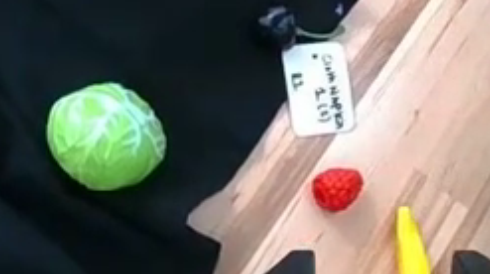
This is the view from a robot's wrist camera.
**Suppose the camera were aimed squarely at the lime-green ball. Which way, right or left, should it pan to center the white tag located at <316, 64>?
(A) right
(B) left**
A

**Reading the scene right to left like a line of text, which comes first, the lime-green ball or the red berry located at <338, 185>?
(A) the red berry
(B) the lime-green ball**
A

**If the picture were mirrored top-to-bottom, would the red berry then sit nearer the bottom edge than the white tag located at <316, 64>?
(A) no
(B) yes**
A

**If the left and right halves of the photo were swapped, would the red berry end up in the right half?
(A) no
(B) yes**
A

